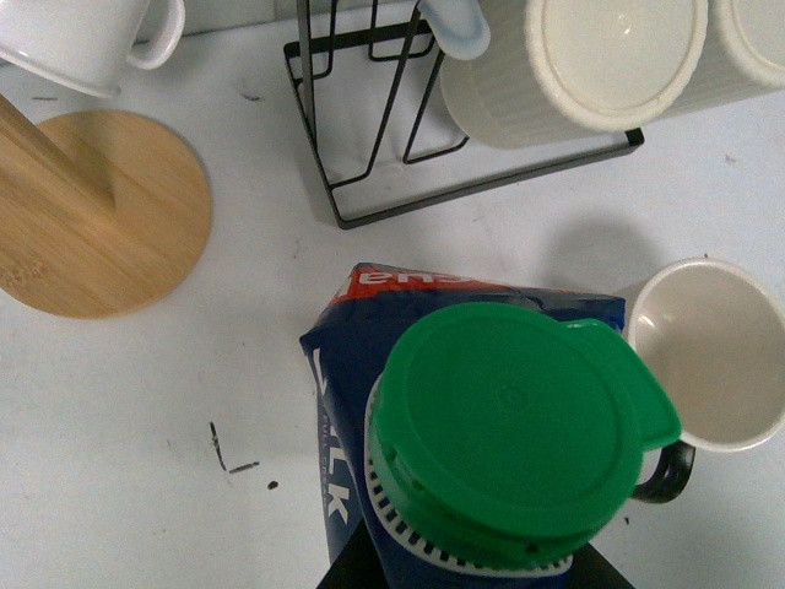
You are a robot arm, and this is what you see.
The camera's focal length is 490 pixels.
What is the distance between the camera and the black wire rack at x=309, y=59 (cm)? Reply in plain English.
I'd estimate 24.2 cm.
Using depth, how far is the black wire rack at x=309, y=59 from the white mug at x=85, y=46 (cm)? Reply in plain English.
It's about 10.2 cm.
